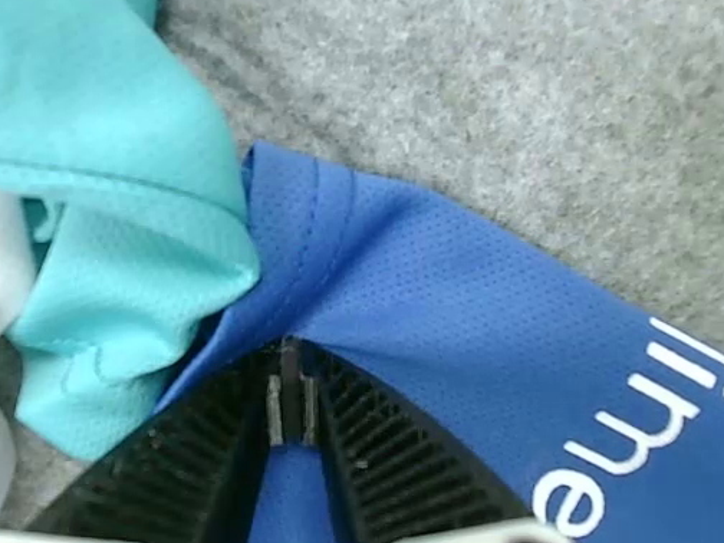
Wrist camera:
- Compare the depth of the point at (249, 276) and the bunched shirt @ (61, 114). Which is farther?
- That would be the point at (249, 276).
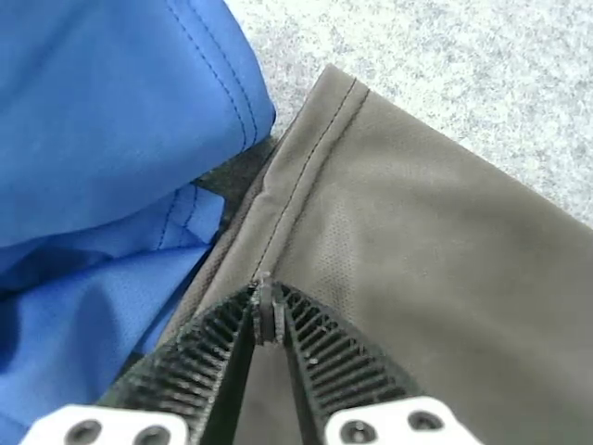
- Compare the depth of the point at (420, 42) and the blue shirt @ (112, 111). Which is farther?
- That would be the point at (420, 42).
